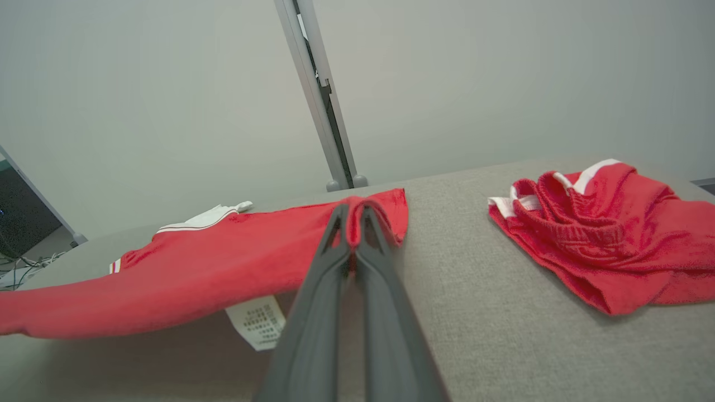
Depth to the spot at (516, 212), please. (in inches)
About 10.8 in.
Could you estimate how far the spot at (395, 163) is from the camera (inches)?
The depth is 28.9 in.
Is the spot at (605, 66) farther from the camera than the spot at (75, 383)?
yes
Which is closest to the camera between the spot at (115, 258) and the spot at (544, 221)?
The spot at (544, 221) is nearer.
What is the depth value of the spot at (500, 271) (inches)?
Maybe 9.4 in.
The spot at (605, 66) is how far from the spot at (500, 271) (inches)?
~25.2 in
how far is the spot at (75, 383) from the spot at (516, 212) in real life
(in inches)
Estimated: 17.8 in.
